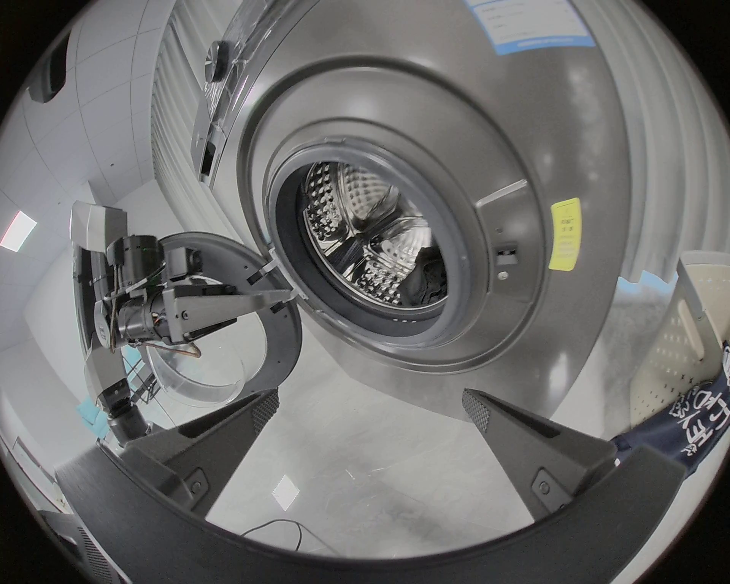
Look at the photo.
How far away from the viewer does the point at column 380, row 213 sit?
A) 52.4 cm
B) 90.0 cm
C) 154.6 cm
A

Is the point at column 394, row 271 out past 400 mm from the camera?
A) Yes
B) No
A

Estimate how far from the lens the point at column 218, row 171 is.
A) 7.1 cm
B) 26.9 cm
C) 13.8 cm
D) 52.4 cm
B

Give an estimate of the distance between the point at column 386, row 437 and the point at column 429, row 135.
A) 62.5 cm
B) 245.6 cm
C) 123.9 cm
A

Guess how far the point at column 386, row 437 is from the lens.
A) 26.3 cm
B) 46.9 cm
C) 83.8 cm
B

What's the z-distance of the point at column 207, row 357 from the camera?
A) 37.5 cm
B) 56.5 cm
A

